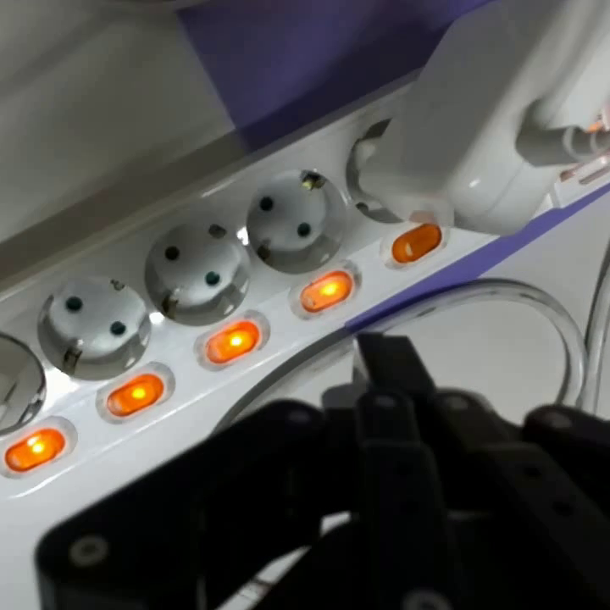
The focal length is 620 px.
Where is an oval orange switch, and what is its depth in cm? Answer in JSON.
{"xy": [137, 395], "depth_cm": 23.7}
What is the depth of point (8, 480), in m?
0.23
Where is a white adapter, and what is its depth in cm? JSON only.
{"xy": [529, 62], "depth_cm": 16.3}
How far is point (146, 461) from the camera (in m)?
0.28
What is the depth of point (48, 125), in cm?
24.1
